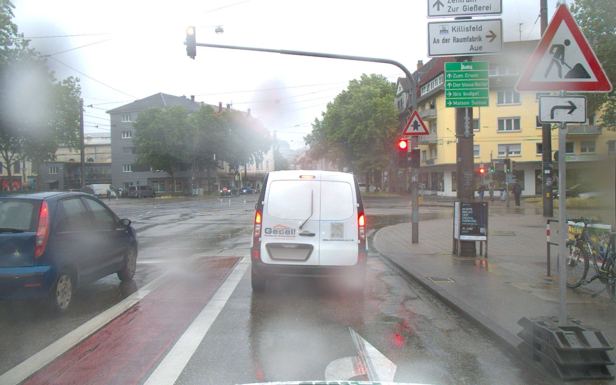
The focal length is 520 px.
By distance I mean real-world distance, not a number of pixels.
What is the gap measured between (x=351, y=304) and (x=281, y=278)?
1.06 metres

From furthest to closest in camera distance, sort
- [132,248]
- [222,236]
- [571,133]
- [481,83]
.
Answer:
[571,133] → [481,83] → [132,248] → [222,236]

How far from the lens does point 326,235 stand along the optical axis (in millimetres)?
7424

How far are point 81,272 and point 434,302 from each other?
181 inches

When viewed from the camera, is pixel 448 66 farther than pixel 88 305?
Yes

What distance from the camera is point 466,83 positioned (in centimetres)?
1203

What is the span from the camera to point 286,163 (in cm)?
739

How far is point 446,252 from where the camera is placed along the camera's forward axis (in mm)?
12589

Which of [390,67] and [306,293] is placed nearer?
[306,293]

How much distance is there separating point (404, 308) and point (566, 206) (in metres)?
31.0

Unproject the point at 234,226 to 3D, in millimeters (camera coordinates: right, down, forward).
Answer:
(-1130, 511, 7398)

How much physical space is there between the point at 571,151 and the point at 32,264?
2280 inches

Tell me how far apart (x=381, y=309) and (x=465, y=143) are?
6.29 m

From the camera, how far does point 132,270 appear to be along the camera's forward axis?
8643 mm

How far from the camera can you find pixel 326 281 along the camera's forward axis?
744cm

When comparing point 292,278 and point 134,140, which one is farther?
point 134,140

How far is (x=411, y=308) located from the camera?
7.22 metres

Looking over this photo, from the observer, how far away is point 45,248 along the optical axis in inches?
236

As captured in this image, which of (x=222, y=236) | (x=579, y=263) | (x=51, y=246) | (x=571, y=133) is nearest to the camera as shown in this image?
(x=51, y=246)

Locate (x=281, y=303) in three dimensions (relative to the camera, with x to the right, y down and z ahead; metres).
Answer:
(-0.45, 1.52, 7.24)

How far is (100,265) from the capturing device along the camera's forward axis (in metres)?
7.23

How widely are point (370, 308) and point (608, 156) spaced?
55716 mm

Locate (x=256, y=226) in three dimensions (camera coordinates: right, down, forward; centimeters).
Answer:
(-82, 51, 750)
